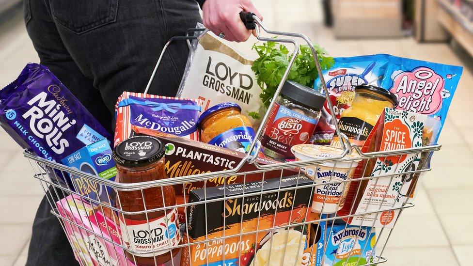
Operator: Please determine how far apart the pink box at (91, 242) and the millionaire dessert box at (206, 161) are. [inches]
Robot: approximately 6.4 inches
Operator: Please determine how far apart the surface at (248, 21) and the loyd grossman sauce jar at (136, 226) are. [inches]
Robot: approximately 10.8 inches
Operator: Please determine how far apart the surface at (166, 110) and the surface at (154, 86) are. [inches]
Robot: approximately 2.4 inches
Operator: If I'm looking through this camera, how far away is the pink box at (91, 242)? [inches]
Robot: approximately 33.3 inches
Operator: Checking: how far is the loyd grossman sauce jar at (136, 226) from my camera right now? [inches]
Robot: approximately 30.0 inches
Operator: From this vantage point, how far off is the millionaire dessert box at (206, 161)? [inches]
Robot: approximately 33.3 inches
